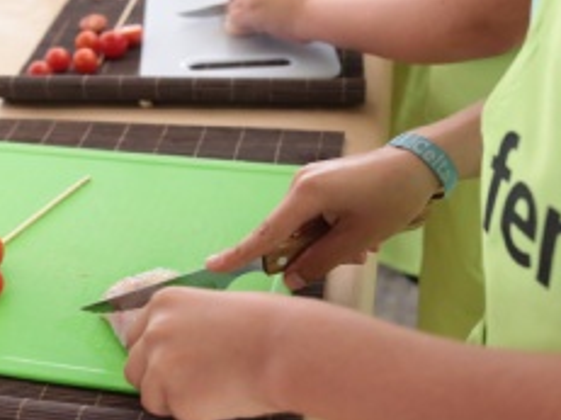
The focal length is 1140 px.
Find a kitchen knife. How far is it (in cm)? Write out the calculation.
Position in the image: (219, 277)
Endpoints: (83, 309), (329, 229)
Apparent size = sqrt((329 - 83)^2 + (309 - 229)^2) = 259 px
True size ≈ 16.6 cm
Depth = focal length * true size / apparent size = 1140 * 16.6 / 259 = 73.1 cm
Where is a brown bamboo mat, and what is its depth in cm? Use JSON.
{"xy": [20, 396], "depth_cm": 66.1}
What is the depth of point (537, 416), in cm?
48.2
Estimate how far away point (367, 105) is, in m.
0.982
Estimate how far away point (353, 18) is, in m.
0.959
